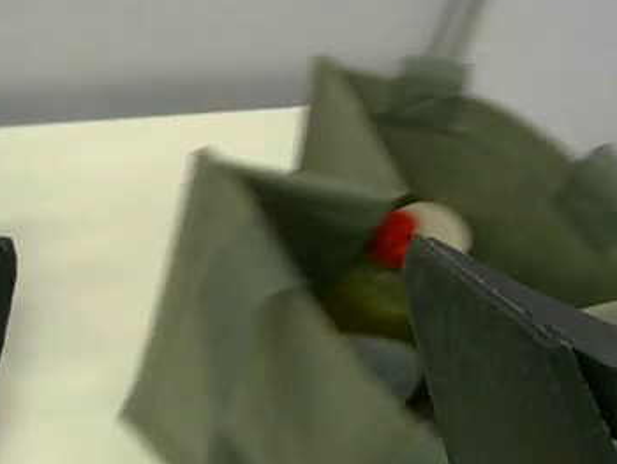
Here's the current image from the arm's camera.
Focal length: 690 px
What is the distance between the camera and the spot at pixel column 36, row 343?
573 mm.
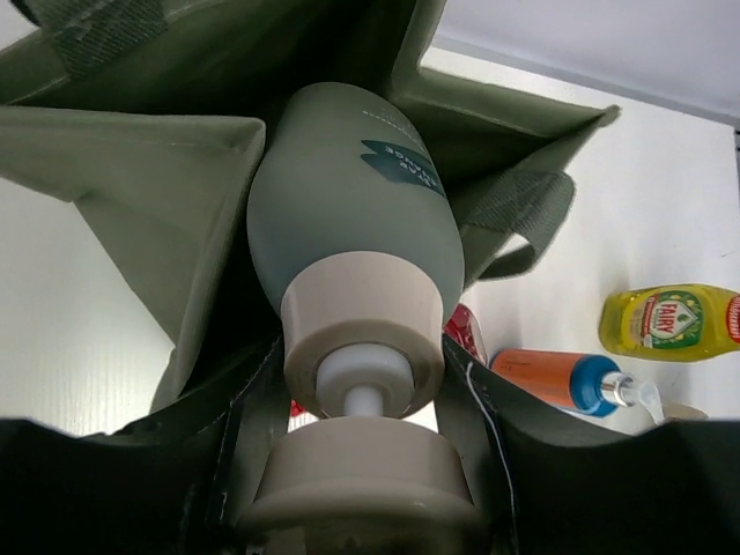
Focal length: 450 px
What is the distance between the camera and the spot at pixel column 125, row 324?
390 mm.
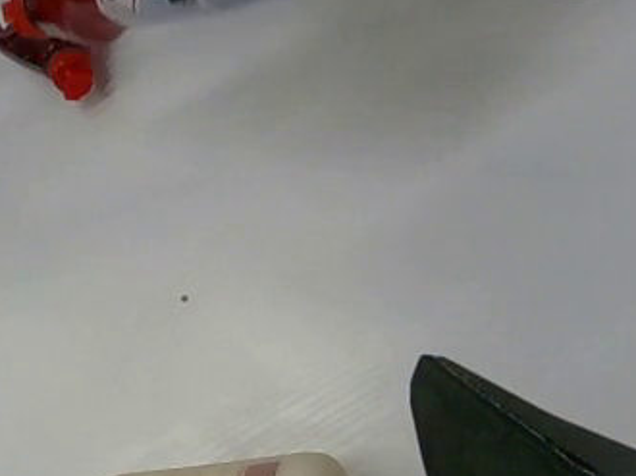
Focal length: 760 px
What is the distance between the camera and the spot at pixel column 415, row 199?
424 mm.
